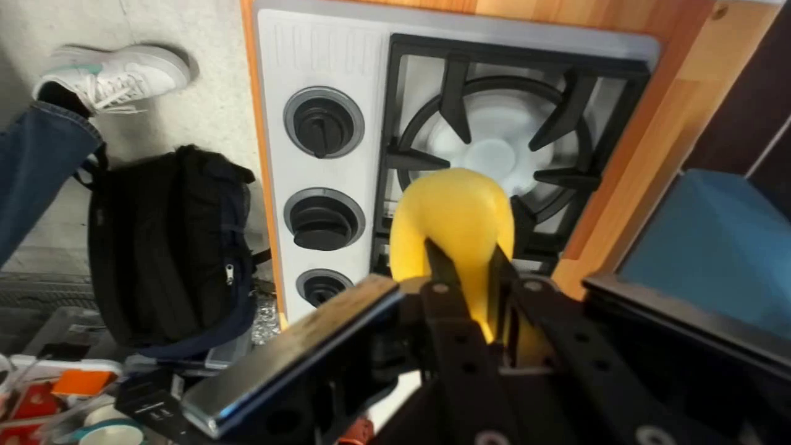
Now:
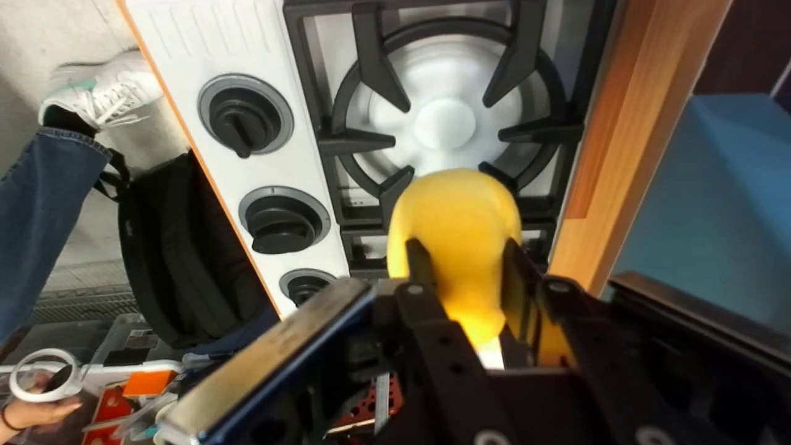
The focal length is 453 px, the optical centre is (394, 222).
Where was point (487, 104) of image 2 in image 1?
[532, 148]
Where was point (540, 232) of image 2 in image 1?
[541, 264]
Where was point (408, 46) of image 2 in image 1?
[480, 92]
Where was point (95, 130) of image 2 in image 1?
[90, 113]
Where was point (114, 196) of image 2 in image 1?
[87, 183]
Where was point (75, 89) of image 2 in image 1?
[79, 71]
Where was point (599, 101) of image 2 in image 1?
[608, 162]
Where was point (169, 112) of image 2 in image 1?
[166, 108]
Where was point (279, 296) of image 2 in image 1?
[292, 294]
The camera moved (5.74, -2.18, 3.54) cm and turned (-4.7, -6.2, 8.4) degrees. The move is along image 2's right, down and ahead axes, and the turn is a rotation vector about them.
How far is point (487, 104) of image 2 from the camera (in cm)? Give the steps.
In image 1: (532, 148)
Lens distortion: small
Corrected for the turn = (532, 148) rotated by (4.7, 6.2, -8.4) degrees = (575, 81)
Parallax in x = 575 - 487 = 88 px
Pixels from centre = 575 - 394 = 181 px
Depth = (focal length · move right - pixels from centre · move ahead) / parallax = (453 · 5.74 - 181 · 3.54) / 88 = (2600.22 - 640.74) / 88 = 1959.48 / 88 = 22.3 cm
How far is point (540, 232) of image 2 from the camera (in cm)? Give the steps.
In image 1: (541, 264)
Lens distortion: small
Corrected for the turn = (541, 264) rotated by (4.7, 6.2, -8.4) degrees = (599, 201)
Parallax in x = 599 - 540 = 59 px
Pixels from centre = 599 - 394 = 205 px
Depth = (focal length · move right - pixels from centre · move ahead) / parallax = (453 · 5.74 - 205 · 3.54) / 59 = (2600.22 - 725.7) / 59 = 1874.52 / 59 = 31.8 cm
